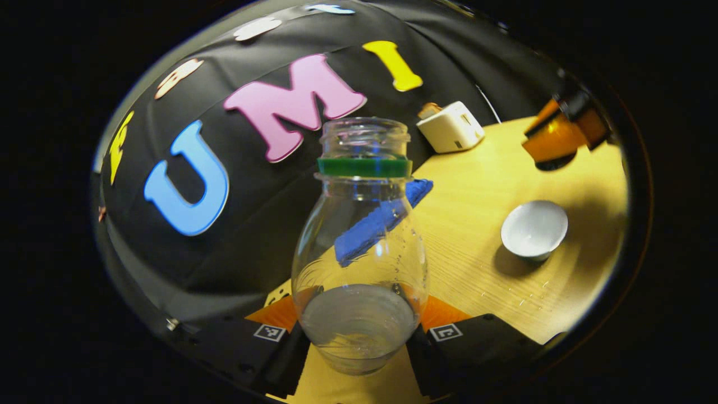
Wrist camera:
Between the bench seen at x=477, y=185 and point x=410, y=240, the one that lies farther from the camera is the bench seen at x=477, y=185.
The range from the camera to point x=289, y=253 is 55.2 centimeters.
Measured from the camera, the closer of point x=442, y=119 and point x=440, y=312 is point x=440, y=312.
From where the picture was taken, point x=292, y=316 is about 7.9 centimeters away.
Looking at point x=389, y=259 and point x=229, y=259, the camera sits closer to point x=389, y=259.
